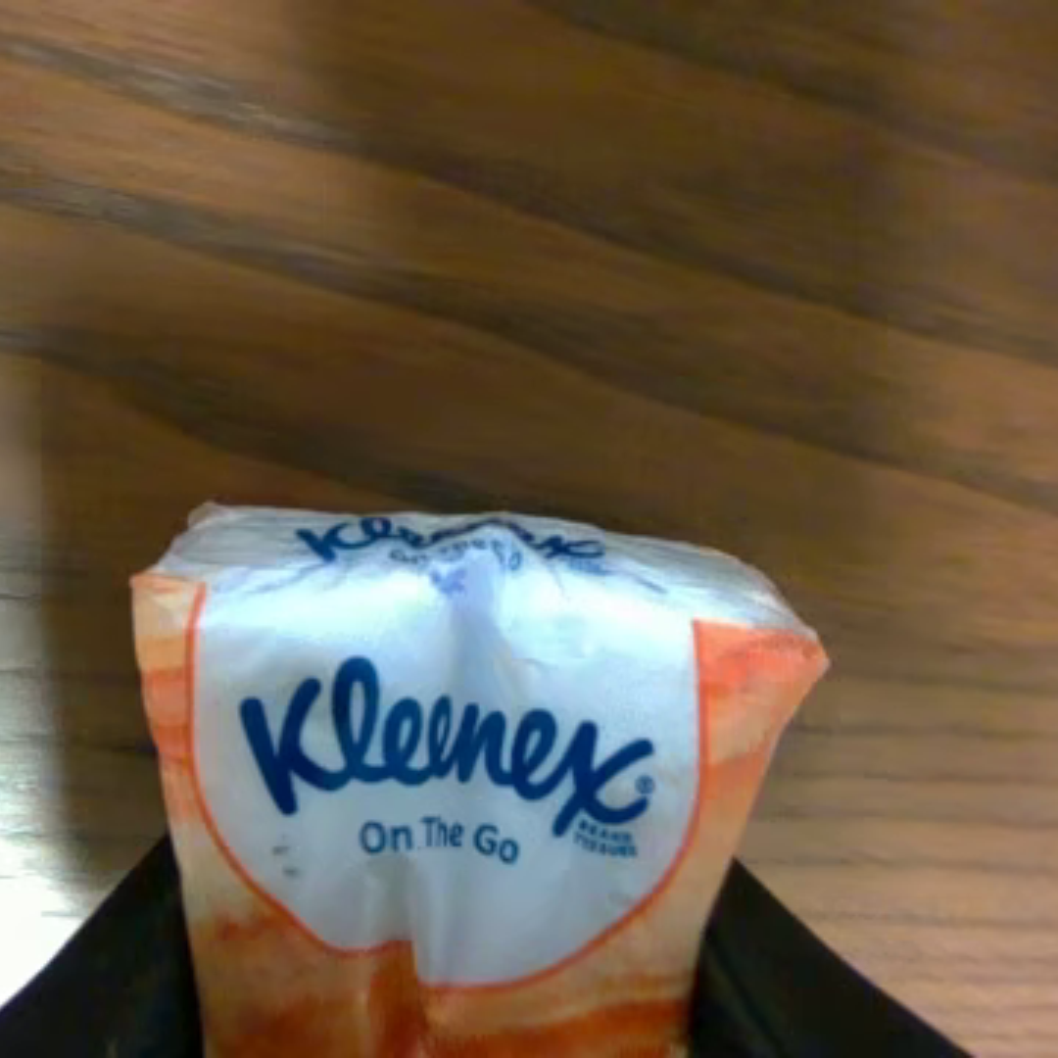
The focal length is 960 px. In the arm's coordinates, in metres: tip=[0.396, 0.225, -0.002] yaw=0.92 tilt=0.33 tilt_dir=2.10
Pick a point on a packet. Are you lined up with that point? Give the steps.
Packet: at (471, 700)
Spot straight below the gripper: (406, 875)
Gap right in the image ≈ 0.001 m
Gap up in the image ≈ 0.026 m
Image right, in the arm's axes = (cos(yaw), sin(yaw)) = (cos(0.92), sin(0.92)) = (0.606, 0.796)
Image up, in the arm's axes = (-sin(yaw), cos(yaw)) = (-0.796, 0.606)
Move = gap right × image right + gap up × image up = 0.001 × (0.606, 0.796) + 0.026 × (-0.796, 0.606) = (-0.020, 0.017) m
Goal = tip + move = (0.396, 0.225) + (-0.020, 0.017) = (0.376, 0.242) m
Length of the move = √((-0.020)² + 0.017²) = 0.026 m
Lined up (within 0.02 m)? 0.026 ≥ 0.02, so no
